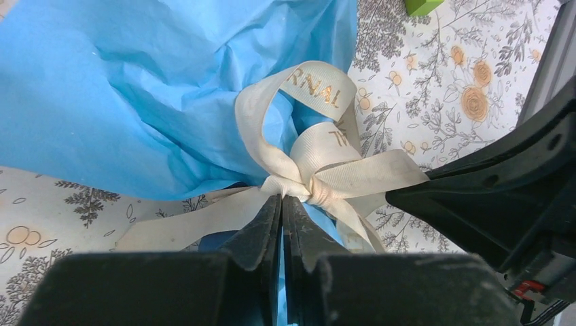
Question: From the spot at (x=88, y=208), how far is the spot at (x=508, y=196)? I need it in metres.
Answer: The distance is about 0.240m.

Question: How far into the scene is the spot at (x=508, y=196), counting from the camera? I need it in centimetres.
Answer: The depth is 13.9cm.

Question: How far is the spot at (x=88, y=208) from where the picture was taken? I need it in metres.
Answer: Depth: 0.187m.

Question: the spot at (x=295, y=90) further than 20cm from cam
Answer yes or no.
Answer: No

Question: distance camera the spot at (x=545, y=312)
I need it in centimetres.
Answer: It's about 28.9cm away.

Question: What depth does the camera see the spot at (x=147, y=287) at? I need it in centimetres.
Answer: That's 3.1cm.

